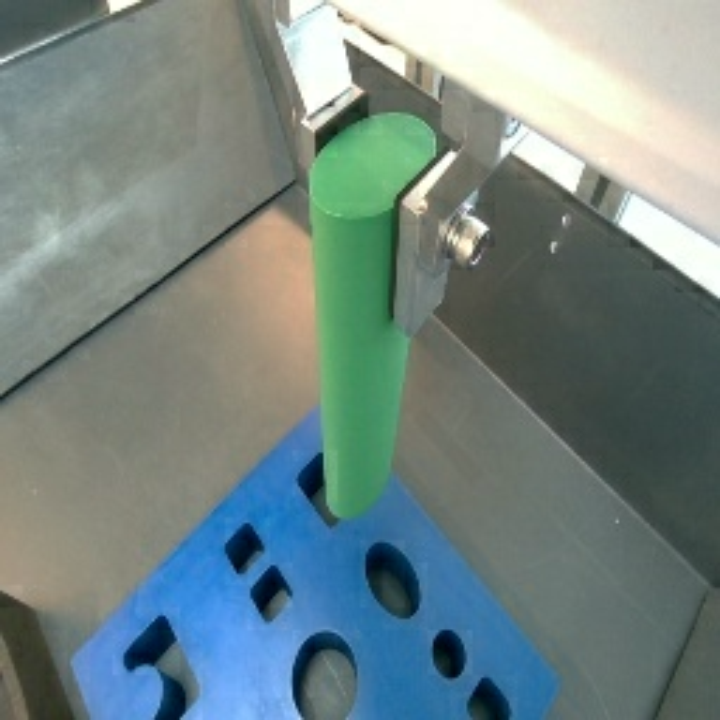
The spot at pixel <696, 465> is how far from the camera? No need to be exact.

Around 0.34 m

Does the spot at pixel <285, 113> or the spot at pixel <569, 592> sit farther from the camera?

The spot at pixel <285, 113>

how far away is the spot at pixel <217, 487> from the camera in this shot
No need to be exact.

Around 0.40 m

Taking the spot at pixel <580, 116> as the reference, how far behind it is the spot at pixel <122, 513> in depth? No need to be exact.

Around 0.31 m

